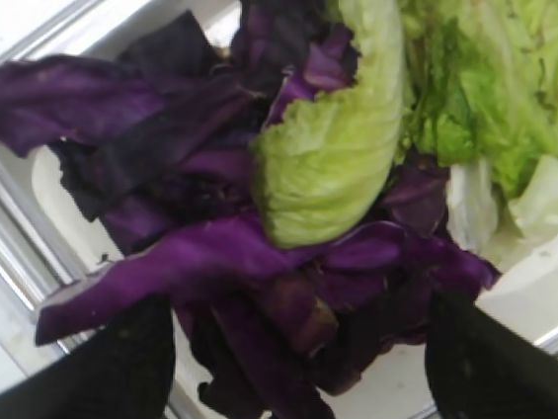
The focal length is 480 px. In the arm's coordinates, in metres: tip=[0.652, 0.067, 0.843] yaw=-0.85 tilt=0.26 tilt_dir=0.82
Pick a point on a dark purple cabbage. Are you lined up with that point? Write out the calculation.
Dark purple cabbage: pixel (227, 267)
Going straight down, the gripper lands at: (301, 314)
Error right in the image ≈ -0.019 m
Error up in the image ≈ 0.014 m
Image right, in the arm's axes = (cos(yaw), sin(yaw)) = (cos(-0.85), sin(-0.85)) = (0.660, -0.751)
Image up, in the arm's axes = (-sin(yaw), cos(yaw)) = (0.751, 0.660)
Move = error right × image right + error up × image up = -0.019 × (0.660, -0.751) + 0.014 × (0.751, 0.660) = (-0.002, 0.024) m
Target = tip + move = (0.652, 0.067) + (-0.002, 0.024) = (0.650, 0.091) m
Distance to move = √((-0.002)² + 0.024²) = 0.024 m
Lined up (within 0.02 m)? 0.024 ≥ 0.02, so no
